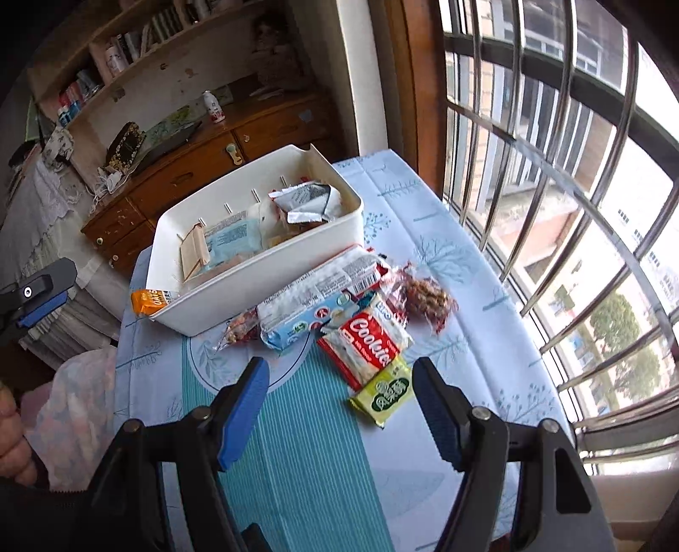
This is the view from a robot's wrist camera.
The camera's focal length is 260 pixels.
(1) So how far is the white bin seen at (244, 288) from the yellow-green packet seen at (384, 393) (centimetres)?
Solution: ~20.2 cm.
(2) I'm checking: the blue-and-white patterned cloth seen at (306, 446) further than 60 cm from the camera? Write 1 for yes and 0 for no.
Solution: 0
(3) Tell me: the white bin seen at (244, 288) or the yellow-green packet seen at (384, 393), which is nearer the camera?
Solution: The yellow-green packet.
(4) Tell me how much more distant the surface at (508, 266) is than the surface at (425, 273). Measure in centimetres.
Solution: ~25.9 cm.
